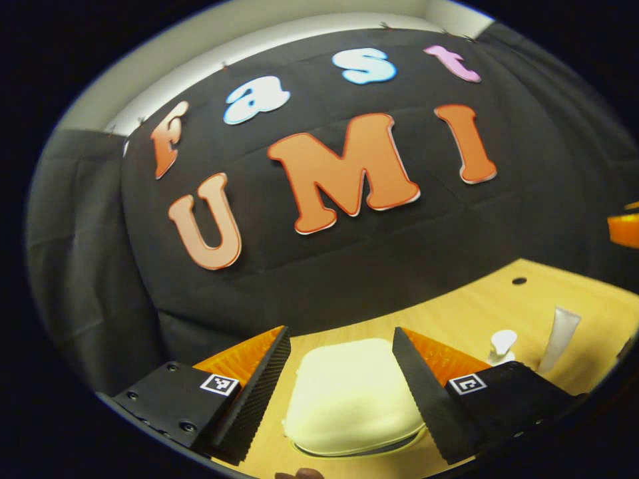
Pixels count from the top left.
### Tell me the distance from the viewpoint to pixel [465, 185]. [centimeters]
48.2 cm

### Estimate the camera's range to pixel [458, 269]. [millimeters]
576 mm

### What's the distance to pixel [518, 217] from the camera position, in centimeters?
46.6 cm

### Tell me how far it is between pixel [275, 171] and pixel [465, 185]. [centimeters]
53.7 cm

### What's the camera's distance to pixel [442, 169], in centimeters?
48.1 cm

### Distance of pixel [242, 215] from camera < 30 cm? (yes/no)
No

